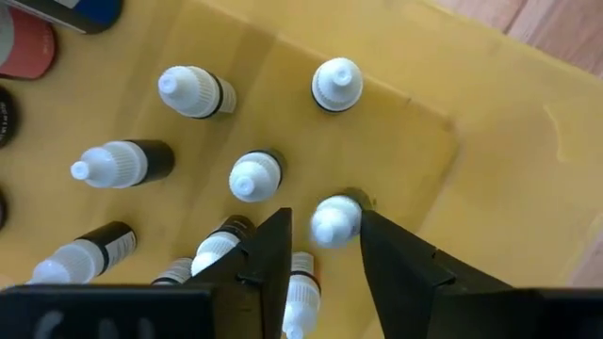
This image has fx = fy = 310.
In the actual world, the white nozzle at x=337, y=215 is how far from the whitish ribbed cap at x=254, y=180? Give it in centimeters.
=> 3.0 centimetres
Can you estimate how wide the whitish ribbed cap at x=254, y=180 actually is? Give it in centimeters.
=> 1.7 centimetres
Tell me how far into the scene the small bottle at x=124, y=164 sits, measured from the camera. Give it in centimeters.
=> 10.8 centimetres
